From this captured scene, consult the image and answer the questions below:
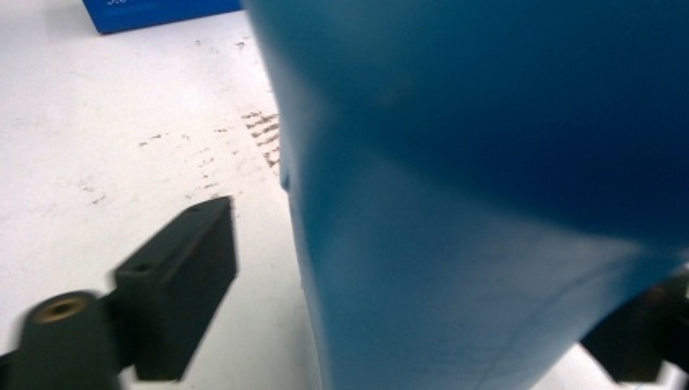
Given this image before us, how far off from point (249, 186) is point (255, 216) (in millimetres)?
25

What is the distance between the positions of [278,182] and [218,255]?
0.471ft

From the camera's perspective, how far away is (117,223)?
0.20 meters

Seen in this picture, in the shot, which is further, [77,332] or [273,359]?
[273,359]

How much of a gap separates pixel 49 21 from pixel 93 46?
83 millimetres

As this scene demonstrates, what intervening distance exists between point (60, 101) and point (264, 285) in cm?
23.6

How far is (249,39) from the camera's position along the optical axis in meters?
0.35

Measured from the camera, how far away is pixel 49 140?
0.798ft

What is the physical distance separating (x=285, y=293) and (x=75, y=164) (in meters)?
0.17

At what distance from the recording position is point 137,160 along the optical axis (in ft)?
0.76

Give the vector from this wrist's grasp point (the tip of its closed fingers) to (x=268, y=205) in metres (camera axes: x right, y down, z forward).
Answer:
(-0.054, 0.000, 0.098)

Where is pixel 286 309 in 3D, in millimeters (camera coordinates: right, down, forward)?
(-27, 55, 168)

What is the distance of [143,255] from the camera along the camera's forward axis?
6.5 cm

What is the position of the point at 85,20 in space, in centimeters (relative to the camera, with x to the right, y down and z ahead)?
(-27.2, -18.4, 36.9)

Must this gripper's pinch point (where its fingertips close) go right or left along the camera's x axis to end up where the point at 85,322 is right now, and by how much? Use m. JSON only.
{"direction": "left", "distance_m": 0.050}

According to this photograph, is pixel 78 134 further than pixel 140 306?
Yes

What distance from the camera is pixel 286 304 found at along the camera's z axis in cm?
17.0

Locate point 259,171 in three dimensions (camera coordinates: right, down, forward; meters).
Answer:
(-0.055, -0.015, 0.229)

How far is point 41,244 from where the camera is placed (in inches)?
7.41

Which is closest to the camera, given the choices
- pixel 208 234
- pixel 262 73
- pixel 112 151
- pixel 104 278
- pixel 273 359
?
pixel 208 234

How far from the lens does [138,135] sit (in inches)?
9.78

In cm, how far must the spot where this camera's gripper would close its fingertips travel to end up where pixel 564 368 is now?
11.7

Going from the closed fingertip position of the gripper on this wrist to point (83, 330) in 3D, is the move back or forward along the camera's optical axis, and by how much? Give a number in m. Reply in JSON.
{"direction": "back", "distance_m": 0.059}

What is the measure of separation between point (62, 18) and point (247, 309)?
0.40 metres

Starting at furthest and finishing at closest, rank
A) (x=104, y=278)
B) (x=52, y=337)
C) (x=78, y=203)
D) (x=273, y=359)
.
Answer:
(x=78, y=203)
(x=104, y=278)
(x=273, y=359)
(x=52, y=337)

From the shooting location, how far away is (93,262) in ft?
0.60

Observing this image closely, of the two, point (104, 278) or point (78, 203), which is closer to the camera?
point (104, 278)
